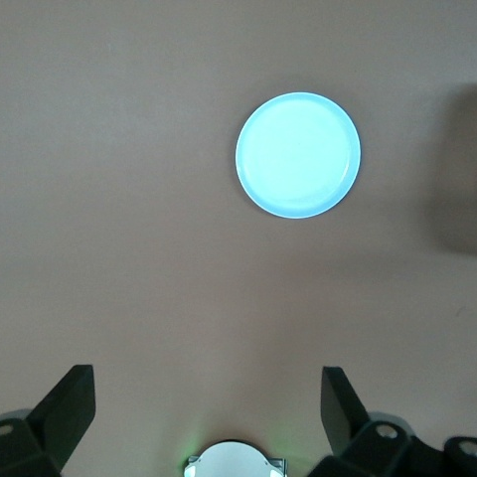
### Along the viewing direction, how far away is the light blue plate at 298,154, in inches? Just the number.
23

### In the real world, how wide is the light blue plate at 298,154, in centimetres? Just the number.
18

